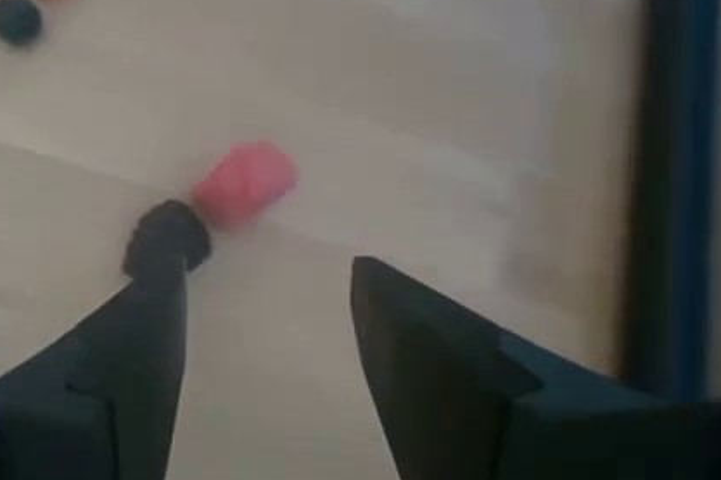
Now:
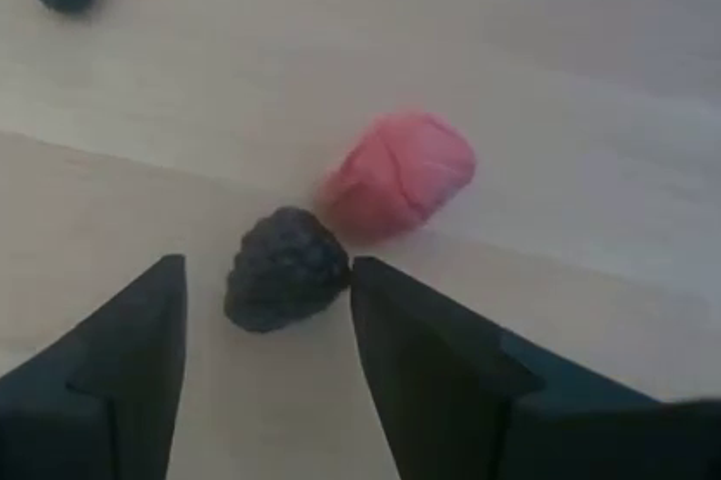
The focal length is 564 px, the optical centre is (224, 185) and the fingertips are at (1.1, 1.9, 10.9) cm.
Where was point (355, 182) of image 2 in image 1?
[218, 187]
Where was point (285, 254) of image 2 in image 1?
[170, 232]
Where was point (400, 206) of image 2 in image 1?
[247, 205]
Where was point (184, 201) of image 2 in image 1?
[95, 190]
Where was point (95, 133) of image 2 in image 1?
[32, 137]
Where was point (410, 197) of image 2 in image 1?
[254, 199]
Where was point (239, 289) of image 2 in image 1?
[134, 252]
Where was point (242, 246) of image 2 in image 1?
[139, 224]
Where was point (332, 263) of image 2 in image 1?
[202, 240]
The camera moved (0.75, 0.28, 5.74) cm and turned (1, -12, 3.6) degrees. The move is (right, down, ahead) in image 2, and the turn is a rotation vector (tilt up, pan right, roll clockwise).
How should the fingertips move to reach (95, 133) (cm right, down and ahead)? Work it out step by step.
In image 1: (32, 137)
Lens distortion: small
Corrected for the turn = (32, 137) rotated by (-1, 12, -3.6) degrees = (155, 157)
Parallax in x = 155 - 95 = 60 px
Pixels from centre = 155 - 224 = -69 px
Depth = (focal length * move right - pixels from centre * move ahead) / parallax = (564 * 0.75 - (-69) * 5.74) / 60 = (423 - (-396.06)) / 60 = 819.06 / 60 = 13.7 cm
Right of the camera = (x - centre x) * depth / focal length = (95 - 224) * 13.7 / 564 = -3.1 cm
Down from the camera = (y - centre y) * depth / focal length = (133 - 185) * 13.7 / 564 = -1.3 cm
Offset = (right, down, depth) - fingertips = (-3.1, -1.3, 13.7) - (1.1, 1.9, 10.9) = (-4.2, -3.2, 2.8) cm
Between the fingers? no
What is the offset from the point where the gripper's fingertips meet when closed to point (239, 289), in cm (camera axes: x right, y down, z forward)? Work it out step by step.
In image 1: (134, 252)
Lens distortion: small
Corrected for the turn = (134, 252) rotated by (-1, 12, -3.6) degrees = (257, 263)
Parallax in y = 263 - 289 = -26 px
Pixels from centre = 263 - 185 = 78 px
Depth = (focal length * move down - pixels from centre * move ahead) / parallax = (564 * 0.28 - 78 * 5.74) / (-26) = (157.92 - 447.72) / (-26) = -289.8 / (-26) = 11.1 cm
Right of the camera = (x - centre x) * depth / focal length = (239 - 224) * 11.1 / 564 = 0.3 cm
Down from the camera = (y - centre y) * depth / focal length = (289 - 185) * 11.1 / 564 = 2.0 cm
Offset = (right, down, depth) - fingertips = (0.3, 2.0, 11.1) - (1.1, 1.9, 10.9) = (-0.8, 0.1, 0.2) cm
Between the fingers? yes
